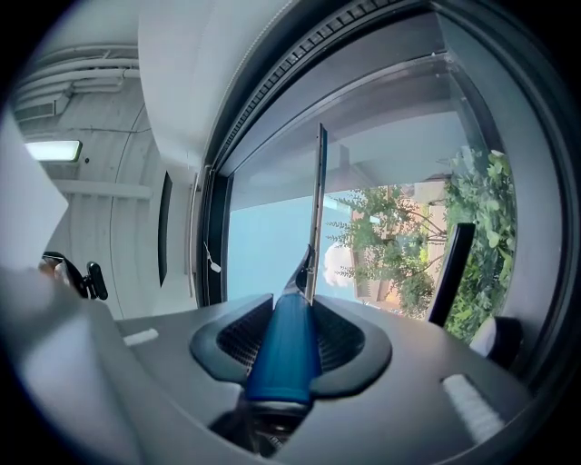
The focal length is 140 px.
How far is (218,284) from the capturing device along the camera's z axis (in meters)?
0.560

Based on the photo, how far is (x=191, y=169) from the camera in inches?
24.94

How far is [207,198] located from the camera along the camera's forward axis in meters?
0.497

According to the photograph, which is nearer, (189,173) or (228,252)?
(228,252)

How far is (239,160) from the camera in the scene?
1.331 ft

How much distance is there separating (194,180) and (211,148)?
1.215ft

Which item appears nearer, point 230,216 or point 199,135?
point 199,135

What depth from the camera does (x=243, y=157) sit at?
38.7 cm

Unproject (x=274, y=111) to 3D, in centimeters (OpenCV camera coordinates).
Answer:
(-3.6, -21.2, 20.2)

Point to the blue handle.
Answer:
[284, 349]

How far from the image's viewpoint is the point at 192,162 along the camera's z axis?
0.549m

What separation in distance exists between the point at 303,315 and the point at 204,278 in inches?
23.28

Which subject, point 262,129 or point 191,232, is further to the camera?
point 191,232

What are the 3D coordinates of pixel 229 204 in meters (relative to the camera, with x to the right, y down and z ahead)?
(-0.306, -0.113, 0.603)

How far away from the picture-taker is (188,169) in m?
0.628

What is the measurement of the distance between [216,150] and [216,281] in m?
0.542

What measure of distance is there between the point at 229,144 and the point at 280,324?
423mm

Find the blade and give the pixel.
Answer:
(318, 208)

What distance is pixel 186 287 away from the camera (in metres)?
0.741
